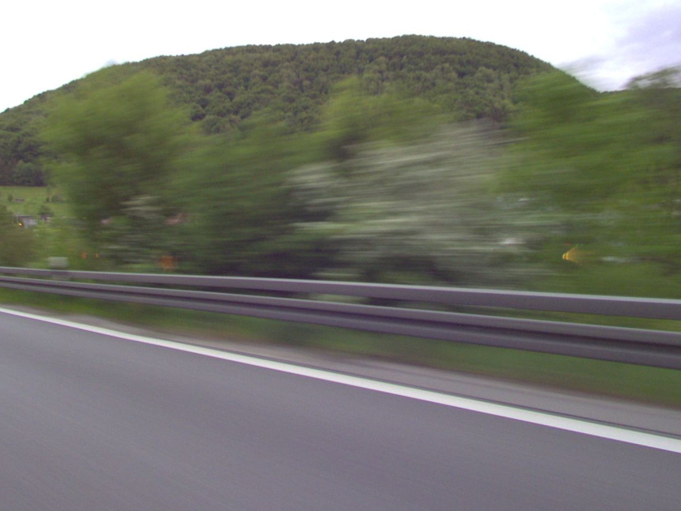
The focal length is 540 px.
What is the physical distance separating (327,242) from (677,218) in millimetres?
9189

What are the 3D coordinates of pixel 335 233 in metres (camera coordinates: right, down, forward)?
(-0.12, -0.41, 10.62)

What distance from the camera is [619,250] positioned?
43.2ft

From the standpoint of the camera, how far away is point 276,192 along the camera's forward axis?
11389 millimetres

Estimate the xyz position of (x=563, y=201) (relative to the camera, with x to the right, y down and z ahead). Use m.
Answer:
(5.71, -1.37, 14.10)

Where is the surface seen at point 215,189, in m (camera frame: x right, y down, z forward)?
(-3.07, -1.57, 12.94)

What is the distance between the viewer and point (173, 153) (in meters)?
15.9

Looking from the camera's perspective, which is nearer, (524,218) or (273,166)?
(273,166)

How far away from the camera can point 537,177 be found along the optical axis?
1472 centimetres

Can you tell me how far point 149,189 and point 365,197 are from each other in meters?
8.96

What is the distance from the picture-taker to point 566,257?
1391cm

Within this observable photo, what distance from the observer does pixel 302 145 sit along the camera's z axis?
1314cm

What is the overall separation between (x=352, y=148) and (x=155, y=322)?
20.4ft

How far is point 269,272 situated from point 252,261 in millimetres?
1596

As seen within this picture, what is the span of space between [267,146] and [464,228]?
4.89 metres

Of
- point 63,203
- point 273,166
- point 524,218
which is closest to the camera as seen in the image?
point 273,166

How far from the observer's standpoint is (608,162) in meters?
13.1

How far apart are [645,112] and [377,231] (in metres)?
8.23

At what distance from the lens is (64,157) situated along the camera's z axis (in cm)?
1577

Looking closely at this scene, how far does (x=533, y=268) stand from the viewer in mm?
13564

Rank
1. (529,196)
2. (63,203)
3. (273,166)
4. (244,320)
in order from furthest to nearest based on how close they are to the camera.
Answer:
1. (63,203)
2. (529,196)
3. (273,166)
4. (244,320)

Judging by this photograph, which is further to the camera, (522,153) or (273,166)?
(522,153)
